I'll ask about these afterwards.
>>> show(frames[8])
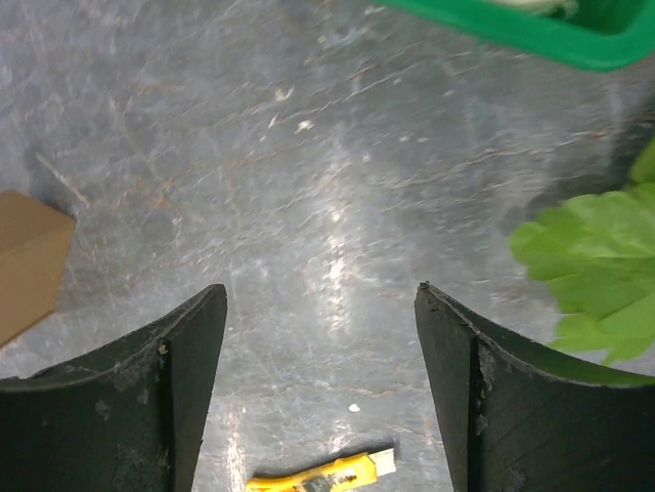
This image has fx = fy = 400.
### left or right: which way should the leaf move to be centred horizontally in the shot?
left

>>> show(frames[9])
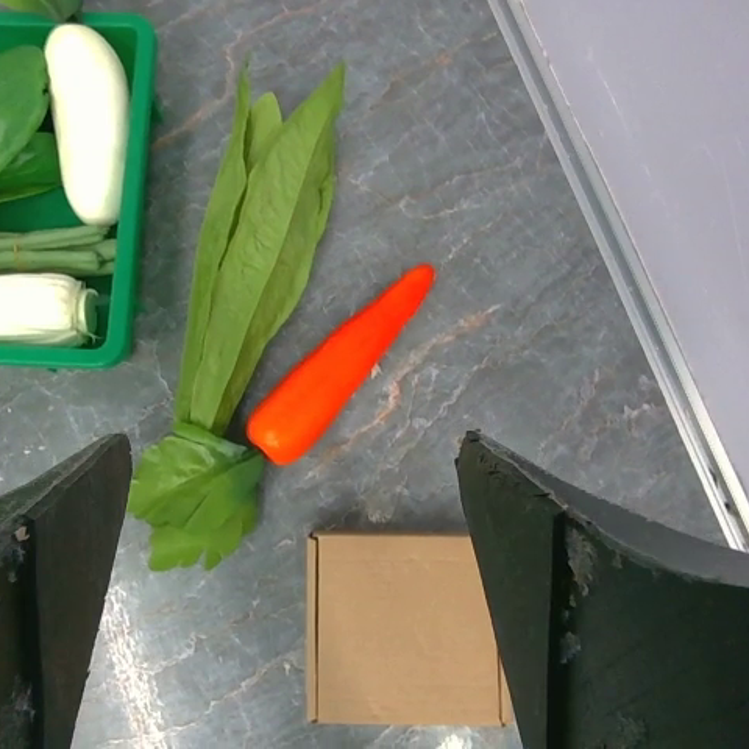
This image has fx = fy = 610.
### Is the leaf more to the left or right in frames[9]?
left

